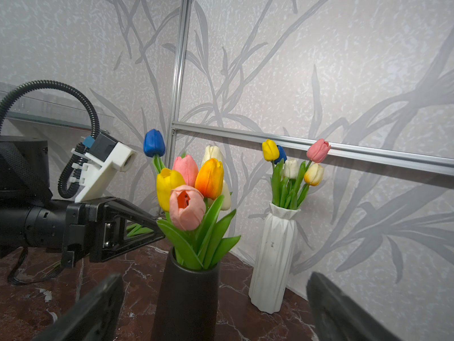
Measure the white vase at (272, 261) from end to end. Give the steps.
Physical size ≈ 24.1 cm
Edges: (261, 311), (285, 208)
Size in the image = √((285 − 261)² + (311 − 208)²) = 106 px
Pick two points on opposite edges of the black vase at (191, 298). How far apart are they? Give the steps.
Physical size ≈ 7.6 cm
Edges: (158, 294), (217, 302)
Size in the image = √((217 − 158)² + (302 − 294)²) = 60 px
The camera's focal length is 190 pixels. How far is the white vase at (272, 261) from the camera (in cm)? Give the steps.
Distance = focal length × physical size / size in the image = 190 × 24.1 / 106 = 43.2 cm
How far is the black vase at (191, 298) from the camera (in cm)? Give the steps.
Distance = focal length × physical size / size in the image = 190 × 7.6 / 60 = 24.1 cm
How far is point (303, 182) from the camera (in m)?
0.449
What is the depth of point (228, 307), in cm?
45.4
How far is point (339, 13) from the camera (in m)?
0.494
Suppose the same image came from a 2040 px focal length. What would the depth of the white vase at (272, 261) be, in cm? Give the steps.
Distance = focal length × physical size / size in the image = 2040 × 24.1 / 106 = 463.8 cm
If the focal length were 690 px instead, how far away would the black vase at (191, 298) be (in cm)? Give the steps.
Distance = focal length × physical size / size in the image = 690 × 7.6 / 60 = 87.4 cm
